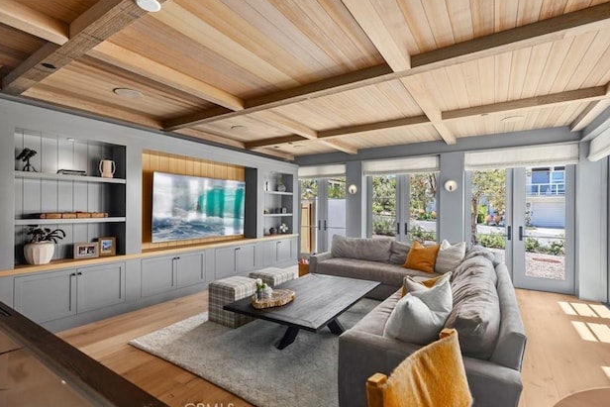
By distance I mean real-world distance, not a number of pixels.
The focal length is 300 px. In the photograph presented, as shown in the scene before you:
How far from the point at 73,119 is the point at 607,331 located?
6.34 metres

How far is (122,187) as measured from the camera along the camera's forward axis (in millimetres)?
3951

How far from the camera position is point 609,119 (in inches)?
133

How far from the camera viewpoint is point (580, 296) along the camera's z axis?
4.31 meters

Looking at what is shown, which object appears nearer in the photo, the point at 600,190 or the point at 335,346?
the point at 335,346

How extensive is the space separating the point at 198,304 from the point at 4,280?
1968 millimetres

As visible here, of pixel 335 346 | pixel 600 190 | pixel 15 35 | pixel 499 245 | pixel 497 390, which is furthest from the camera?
pixel 499 245

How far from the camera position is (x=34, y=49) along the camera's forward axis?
2372mm

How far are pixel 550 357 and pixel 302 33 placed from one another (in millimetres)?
3507

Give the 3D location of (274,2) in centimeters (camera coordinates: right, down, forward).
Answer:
(-18, -119, 180)

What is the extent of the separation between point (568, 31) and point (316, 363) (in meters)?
3.02

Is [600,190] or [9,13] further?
[600,190]

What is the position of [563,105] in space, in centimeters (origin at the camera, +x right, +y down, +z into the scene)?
(302, -114, 348)

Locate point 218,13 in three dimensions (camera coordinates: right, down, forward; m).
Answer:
(-0.54, -1.19, 1.91)

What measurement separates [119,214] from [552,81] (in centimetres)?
513

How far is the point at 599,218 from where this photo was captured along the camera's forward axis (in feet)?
13.8

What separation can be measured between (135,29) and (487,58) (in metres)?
2.71

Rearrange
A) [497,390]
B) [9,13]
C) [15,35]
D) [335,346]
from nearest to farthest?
[497,390] → [9,13] → [15,35] → [335,346]

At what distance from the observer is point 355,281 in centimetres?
368

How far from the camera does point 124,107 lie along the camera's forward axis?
3.76 metres

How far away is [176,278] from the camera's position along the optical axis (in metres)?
4.37

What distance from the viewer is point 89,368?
0.74 m

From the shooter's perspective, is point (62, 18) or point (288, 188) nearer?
point (62, 18)
